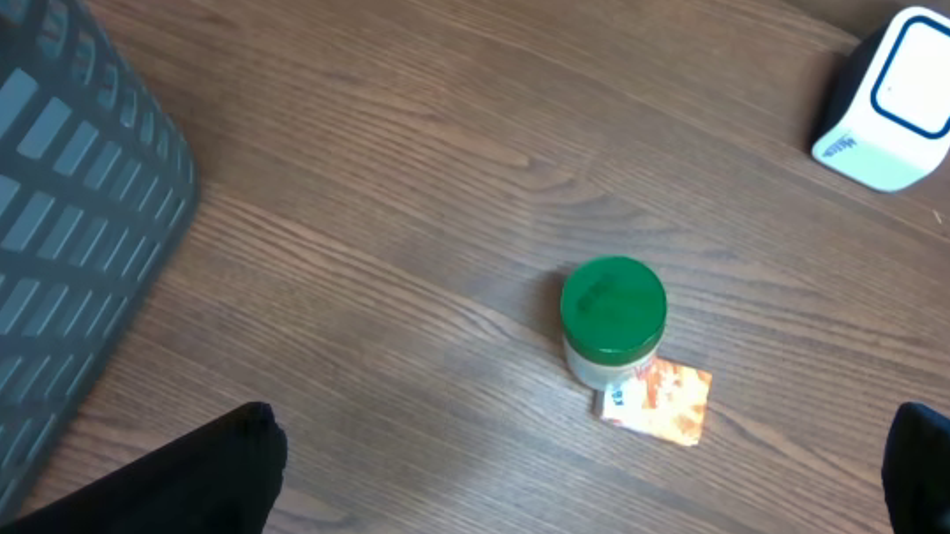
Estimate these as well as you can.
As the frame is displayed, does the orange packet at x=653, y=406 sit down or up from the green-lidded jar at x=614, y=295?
Down
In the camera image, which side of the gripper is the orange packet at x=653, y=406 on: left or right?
Right
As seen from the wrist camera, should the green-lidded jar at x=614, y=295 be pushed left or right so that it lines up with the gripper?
Left
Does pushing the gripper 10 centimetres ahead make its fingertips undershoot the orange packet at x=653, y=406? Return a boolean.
True
